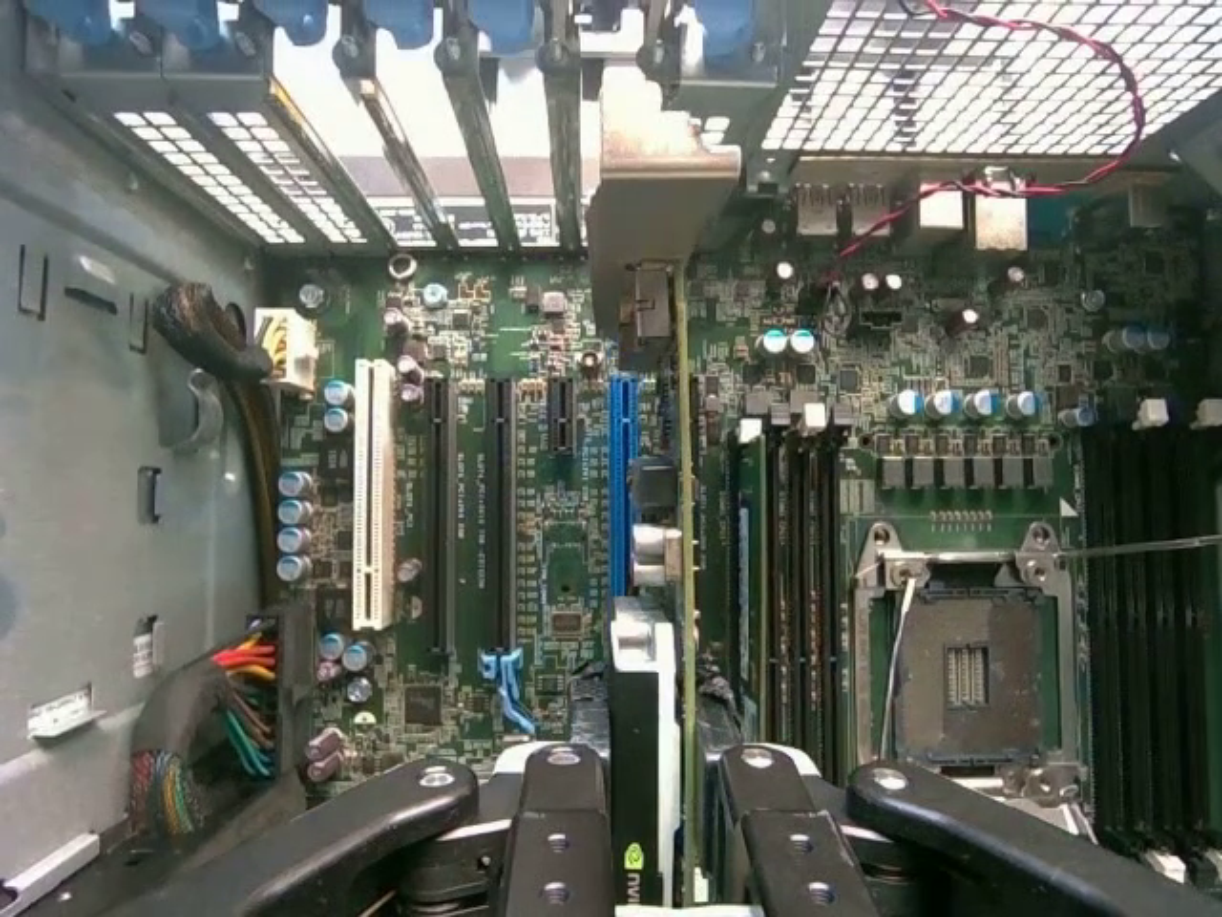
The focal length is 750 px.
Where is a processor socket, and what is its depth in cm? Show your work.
Pixel: (965, 669)
Edge pixels: (850, 643), (1075, 643)
Size in the image = 1075 - 850 = 225 px
Physical size ≈ 7.9 cm
Depth = focal length * physical size / size in the image = 750 * 7.9 / 225 = 26.3 cm
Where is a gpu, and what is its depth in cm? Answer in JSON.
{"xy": [648, 747], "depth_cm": 12.1}
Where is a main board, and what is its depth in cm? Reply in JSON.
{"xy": [556, 575], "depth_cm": 25.2}
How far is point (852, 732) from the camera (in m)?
0.249
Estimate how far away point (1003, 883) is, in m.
0.083
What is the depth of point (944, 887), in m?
0.091
